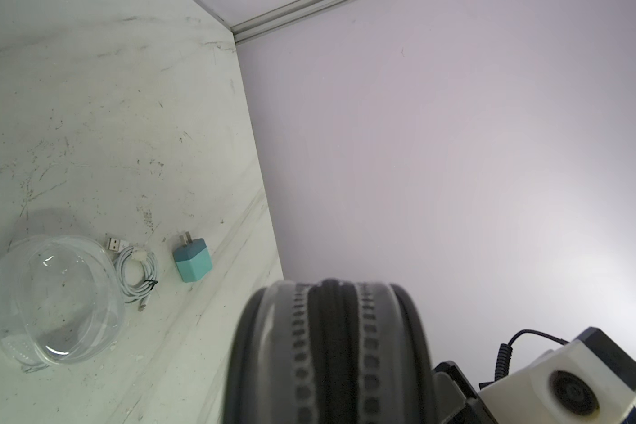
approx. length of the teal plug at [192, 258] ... 6.1 cm
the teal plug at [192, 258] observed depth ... 41.8 cm
